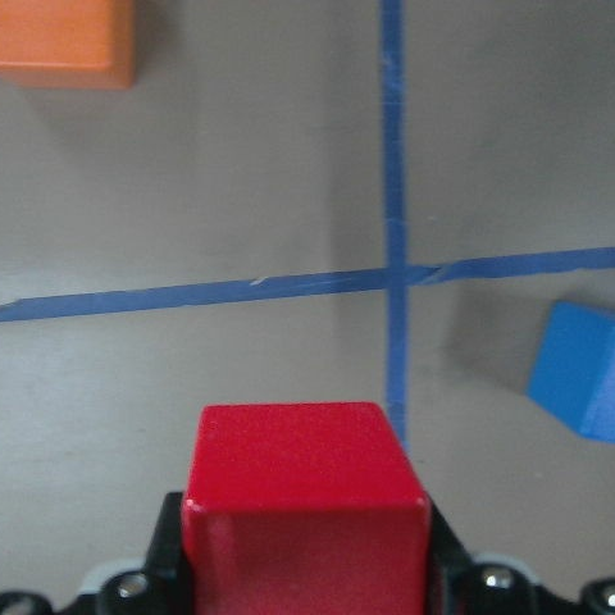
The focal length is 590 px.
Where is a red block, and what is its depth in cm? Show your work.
Pixel: (306, 509)
Opposite edges: (182, 508), (428, 508)
Span in the image = 428 − 182 = 246 px
True span ≈ 5.1 cm
Depth = focal length × true span ÷ span in the image = 590 × 5.1 ÷ 246 = 12.2 cm
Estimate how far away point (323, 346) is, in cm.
28.2
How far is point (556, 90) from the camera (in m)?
0.262
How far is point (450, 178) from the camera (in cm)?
26.8
